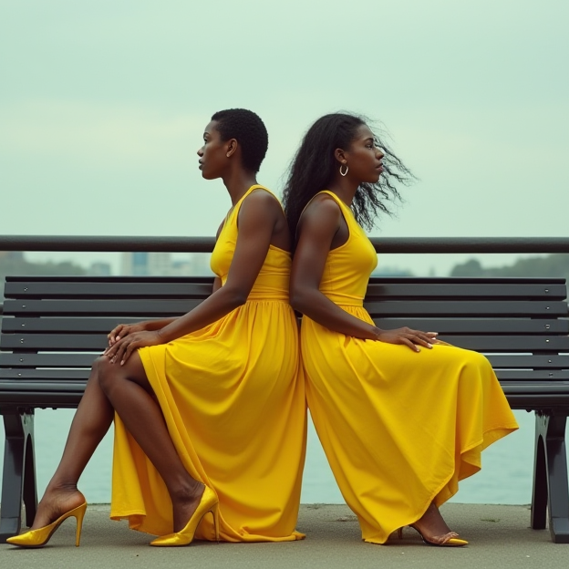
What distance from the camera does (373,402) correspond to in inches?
147

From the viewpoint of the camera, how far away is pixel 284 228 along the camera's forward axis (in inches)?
159

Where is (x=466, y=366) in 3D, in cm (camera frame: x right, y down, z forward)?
(64, 29, 370)

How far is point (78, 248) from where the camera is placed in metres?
4.71

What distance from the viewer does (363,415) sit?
3788 millimetres

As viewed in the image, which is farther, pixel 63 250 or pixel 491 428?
pixel 63 250

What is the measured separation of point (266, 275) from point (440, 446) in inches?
36.5

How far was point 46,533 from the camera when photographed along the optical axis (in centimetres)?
353

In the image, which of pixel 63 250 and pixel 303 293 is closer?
pixel 303 293

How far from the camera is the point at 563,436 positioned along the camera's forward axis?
3937 mm

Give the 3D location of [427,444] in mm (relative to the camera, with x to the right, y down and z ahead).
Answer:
(500, 561, 3701)

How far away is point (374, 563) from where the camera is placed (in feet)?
10.7

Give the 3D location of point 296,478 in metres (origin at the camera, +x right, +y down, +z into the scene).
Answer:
(0.05, 0.71, 3.87)

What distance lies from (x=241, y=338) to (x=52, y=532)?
3.15ft

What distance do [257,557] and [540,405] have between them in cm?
119

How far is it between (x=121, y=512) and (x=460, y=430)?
3.97 ft

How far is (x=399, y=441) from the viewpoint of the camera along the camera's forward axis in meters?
3.70

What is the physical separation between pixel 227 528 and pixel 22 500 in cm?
91

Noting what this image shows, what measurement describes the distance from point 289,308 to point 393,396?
1.85 ft

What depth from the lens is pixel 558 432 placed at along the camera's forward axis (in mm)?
3933

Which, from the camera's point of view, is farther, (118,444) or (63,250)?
(63,250)
